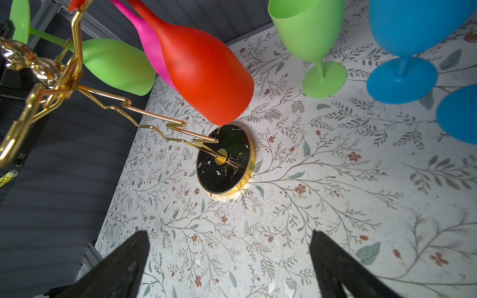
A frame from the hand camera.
(1) The blue cup located at x=411, y=25, left or right of the fingertips, and how much (meters)?
Solution: 0.163 m right, more or less.
(2) Measure how far the blue cup located at x=411, y=25 sits above or below the gripper's centerline in the wrist view. (in meters)
Solution: Should be 0.109 m up.
(3) What forward advance puts the fingertips level with the blue cup located at x=411, y=25 (meters)?
Solution: 0.112 m from the fingertips.
